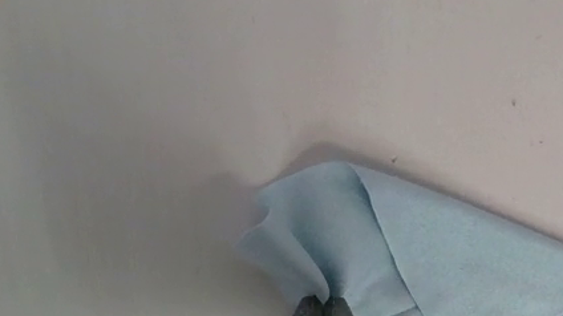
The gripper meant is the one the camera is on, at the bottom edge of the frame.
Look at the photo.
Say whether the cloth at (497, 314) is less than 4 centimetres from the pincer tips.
Nope
